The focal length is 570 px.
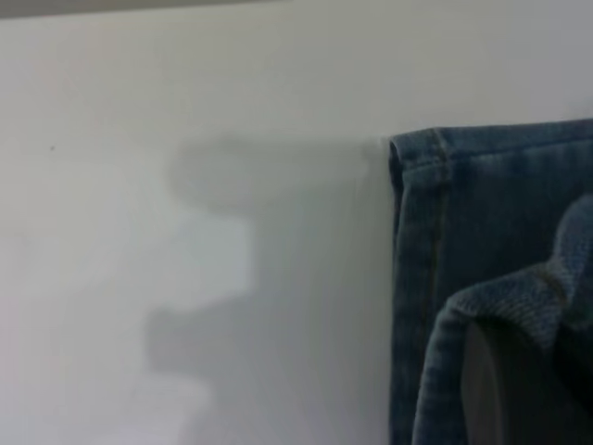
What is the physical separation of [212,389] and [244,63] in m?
0.14

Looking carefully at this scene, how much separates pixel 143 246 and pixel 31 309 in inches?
2.02

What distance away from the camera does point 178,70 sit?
24.7 cm

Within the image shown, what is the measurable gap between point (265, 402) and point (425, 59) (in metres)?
0.17

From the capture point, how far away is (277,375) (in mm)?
243

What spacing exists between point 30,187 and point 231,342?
10.6cm

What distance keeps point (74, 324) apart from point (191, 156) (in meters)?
0.09

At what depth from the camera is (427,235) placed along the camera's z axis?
0.813 ft

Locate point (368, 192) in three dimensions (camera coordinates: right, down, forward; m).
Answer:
(0.029, -0.016, 0.250)

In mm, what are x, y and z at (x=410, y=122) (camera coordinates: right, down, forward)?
(48, -47, 254)

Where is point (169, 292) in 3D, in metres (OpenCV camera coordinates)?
(-0.057, 0.027, 0.241)

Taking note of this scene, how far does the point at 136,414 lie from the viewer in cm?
23.8

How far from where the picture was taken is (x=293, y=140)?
24.9 cm

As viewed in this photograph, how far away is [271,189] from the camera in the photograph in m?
0.25

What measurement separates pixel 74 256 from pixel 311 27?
14.2 cm

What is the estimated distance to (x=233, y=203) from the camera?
0.806ft

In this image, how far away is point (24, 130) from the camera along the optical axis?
241mm

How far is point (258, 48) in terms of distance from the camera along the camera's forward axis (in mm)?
251
